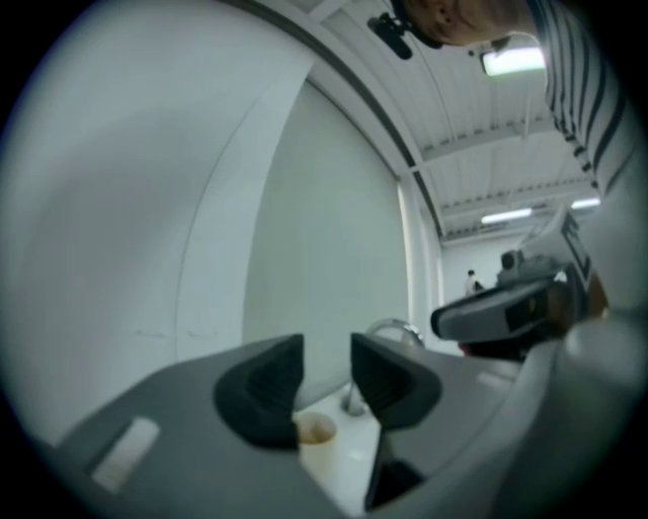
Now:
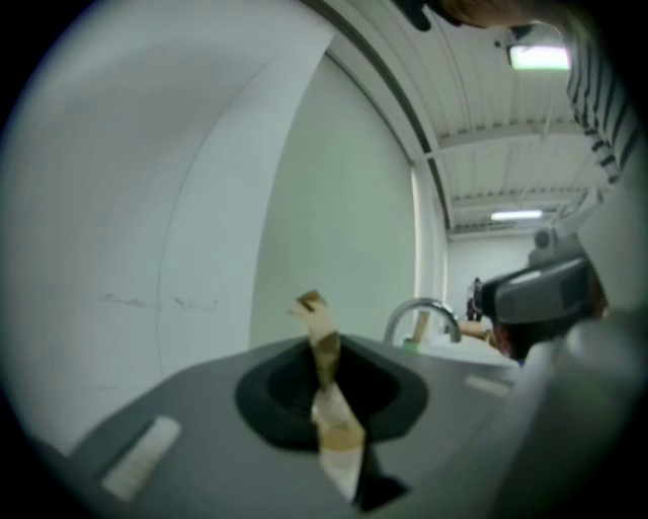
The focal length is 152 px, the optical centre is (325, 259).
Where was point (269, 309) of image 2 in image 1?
[262, 332]
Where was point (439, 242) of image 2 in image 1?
[431, 251]
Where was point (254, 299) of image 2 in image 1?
[248, 324]
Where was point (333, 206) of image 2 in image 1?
[317, 234]
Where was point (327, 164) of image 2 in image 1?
[309, 196]
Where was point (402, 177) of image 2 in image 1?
[388, 193]
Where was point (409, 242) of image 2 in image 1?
[398, 256]
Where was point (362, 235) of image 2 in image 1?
[347, 257]
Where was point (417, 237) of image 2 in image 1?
[407, 249]
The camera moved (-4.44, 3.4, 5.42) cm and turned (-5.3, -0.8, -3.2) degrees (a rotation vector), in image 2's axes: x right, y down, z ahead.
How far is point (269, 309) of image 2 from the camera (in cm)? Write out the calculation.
Match in image 1: (262, 332)
Lens distortion: too large to triangulate
Estimated depth ≈ 32.5 cm
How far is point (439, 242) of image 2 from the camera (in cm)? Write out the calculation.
Match in image 1: (431, 251)
Lens distortion: too large to triangulate
Estimated depth ≈ 201.3 cm
